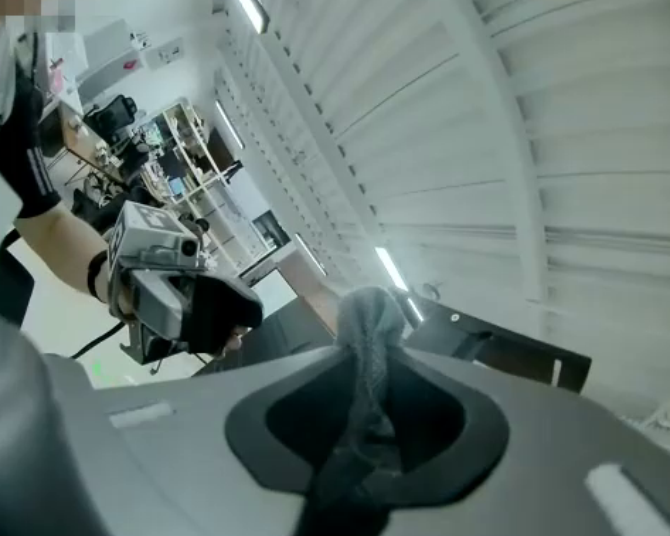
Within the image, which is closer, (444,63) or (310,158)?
(444,63)

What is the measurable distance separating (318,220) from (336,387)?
382.8cm

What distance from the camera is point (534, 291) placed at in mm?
1019

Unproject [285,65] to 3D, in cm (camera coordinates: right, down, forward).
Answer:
(-61.2, -204.8, 166.8)

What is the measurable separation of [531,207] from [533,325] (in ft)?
3.643

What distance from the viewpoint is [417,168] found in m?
1.414

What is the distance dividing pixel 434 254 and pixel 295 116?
239.1 cm

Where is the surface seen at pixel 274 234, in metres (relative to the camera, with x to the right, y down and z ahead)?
(-1.472, -0.776, 5.103)

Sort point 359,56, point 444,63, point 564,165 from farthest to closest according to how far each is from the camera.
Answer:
point 359,56
point 444,63
point 564,165

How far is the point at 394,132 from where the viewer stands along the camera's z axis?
135.8 cm

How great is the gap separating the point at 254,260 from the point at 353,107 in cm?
411.9

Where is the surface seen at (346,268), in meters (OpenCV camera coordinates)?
(0.229, 0.018, 4.401)

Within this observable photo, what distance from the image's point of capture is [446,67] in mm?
730

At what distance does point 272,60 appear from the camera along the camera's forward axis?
1.619 metres

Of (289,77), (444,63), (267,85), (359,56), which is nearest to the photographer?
(444,63)

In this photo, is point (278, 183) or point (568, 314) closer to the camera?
point (568, 314)

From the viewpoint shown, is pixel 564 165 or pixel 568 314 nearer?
pixel 564 165

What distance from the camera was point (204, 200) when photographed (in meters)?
4.315

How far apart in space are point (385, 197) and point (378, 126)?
71.6cm

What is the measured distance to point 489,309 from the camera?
171.3 centimetres

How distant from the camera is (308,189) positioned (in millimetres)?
3576

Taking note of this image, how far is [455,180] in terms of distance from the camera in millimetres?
1206

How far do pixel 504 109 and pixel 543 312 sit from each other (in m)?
1.367
